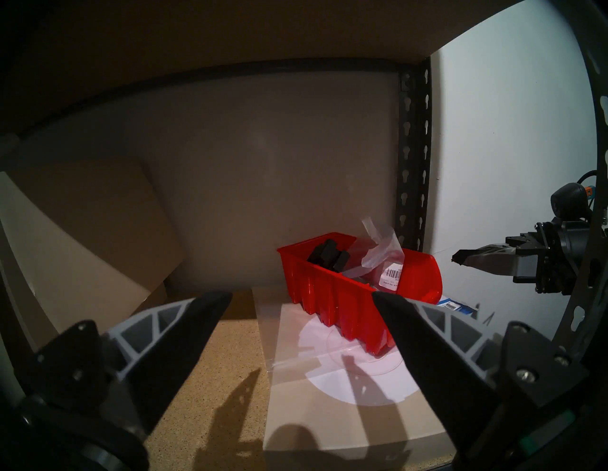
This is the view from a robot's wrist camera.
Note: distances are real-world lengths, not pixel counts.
Point (191, 137) lies at a distance from point (441, 349) of about 41 centimetres.
The camera is separated from point (257, 184) by 38 centimetres.
The straight-line distance between point (330, 63) and point (216, 175) is 24 centimetres.
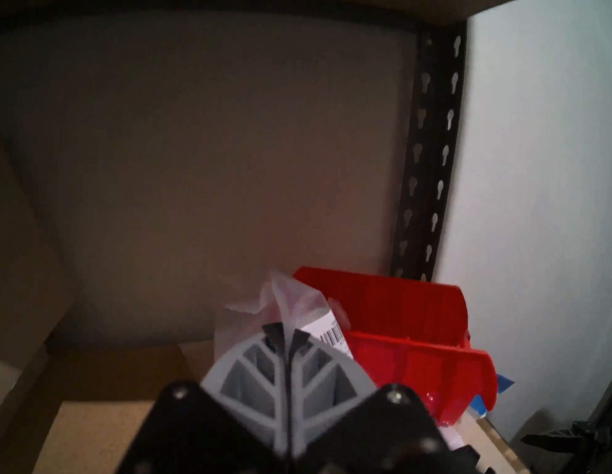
Point (492, 436) lies at a distance from point (574, 285) of about 46 centimetres.
The camera is separated from point (236, 3) by 25 centimetres.
The straight-line distance between point (105, 230) and point (236, 3) is 26 centimetres.
